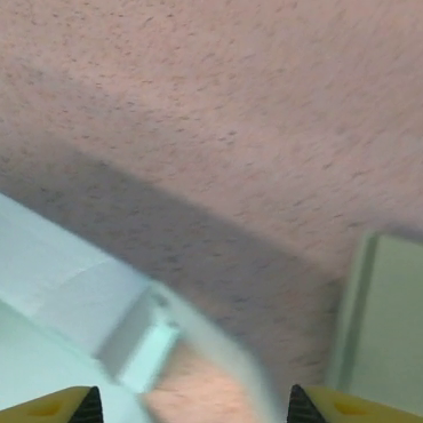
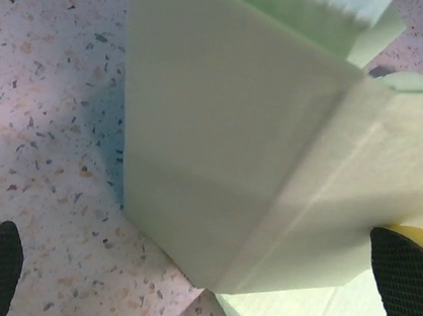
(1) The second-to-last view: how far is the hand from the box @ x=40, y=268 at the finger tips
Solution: 116 mm in a straight line.
